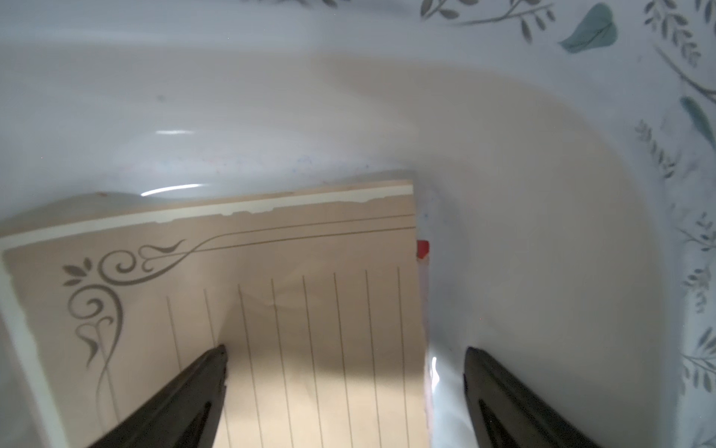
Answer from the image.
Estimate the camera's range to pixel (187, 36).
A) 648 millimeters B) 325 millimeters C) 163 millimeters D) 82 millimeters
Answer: D)
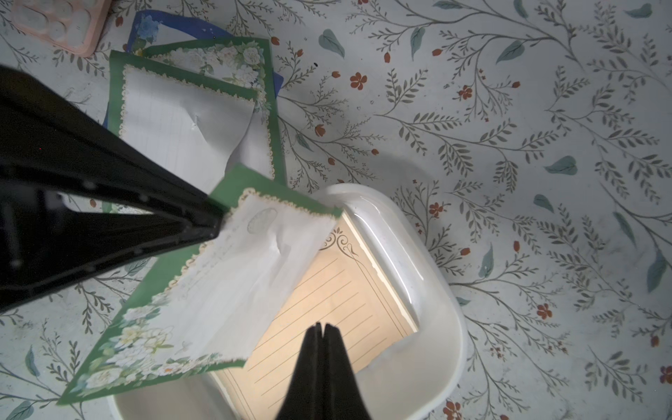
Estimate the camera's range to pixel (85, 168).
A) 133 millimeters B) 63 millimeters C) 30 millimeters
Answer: B)
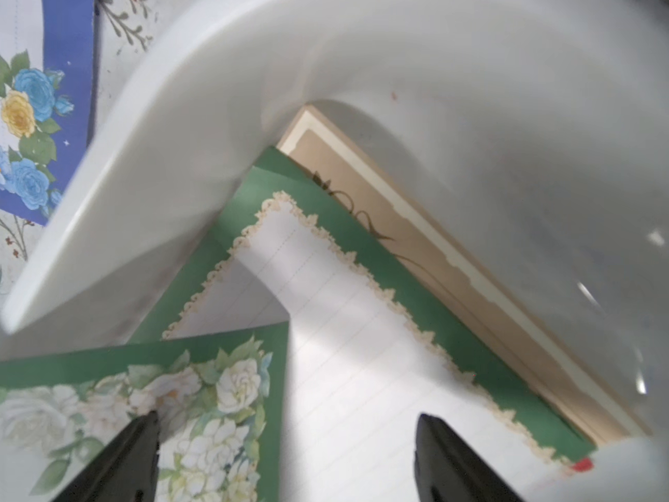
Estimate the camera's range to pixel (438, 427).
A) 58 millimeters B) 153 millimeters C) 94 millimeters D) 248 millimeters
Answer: C)
